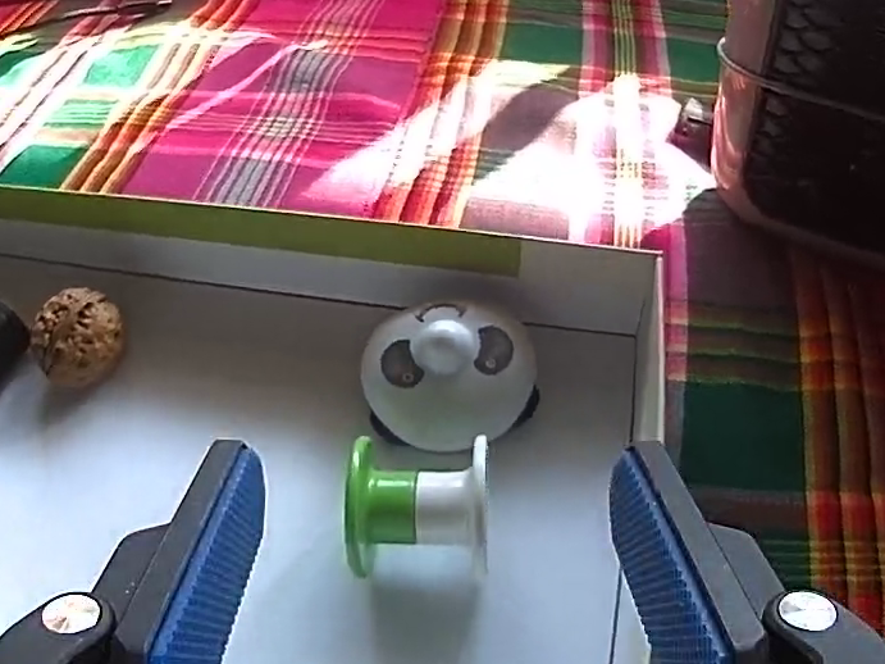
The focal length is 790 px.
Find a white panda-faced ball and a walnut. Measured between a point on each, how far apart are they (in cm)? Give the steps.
White panda-faced ball: pixel (446, 374), depth: about 19.6 cm
Walnut: pixel (76, 333), depth: about 20.9 cm
Gap across the image: about 10.5 cm
Depth gap = 20.9 - 19.6 = 1.3 cm
Total distance = sqrt(gap across the image^2 + depth gap^2) = sqrt(10.5^2 + 1.3^2) = 10.6 cm
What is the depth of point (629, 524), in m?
0.106
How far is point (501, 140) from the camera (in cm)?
29.3
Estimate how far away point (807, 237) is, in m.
0.233
